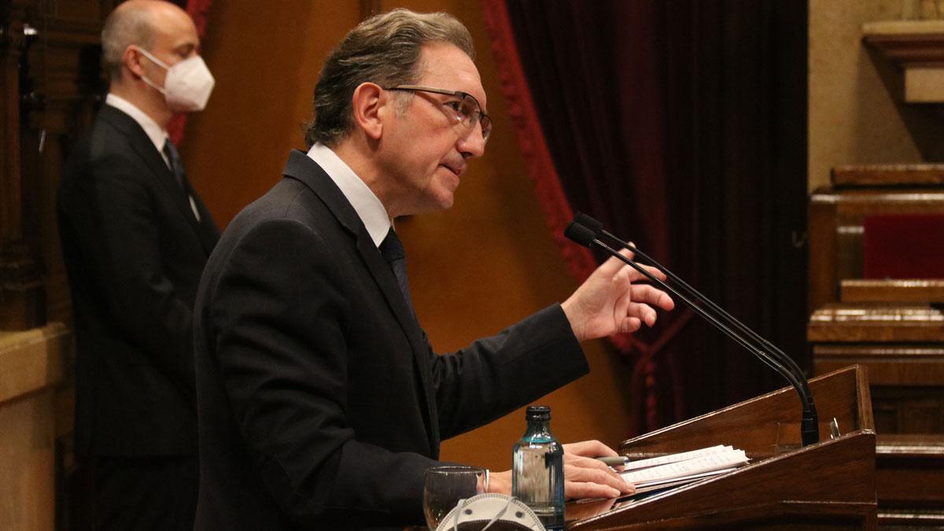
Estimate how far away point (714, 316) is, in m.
5.725
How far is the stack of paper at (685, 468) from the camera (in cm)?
567.7
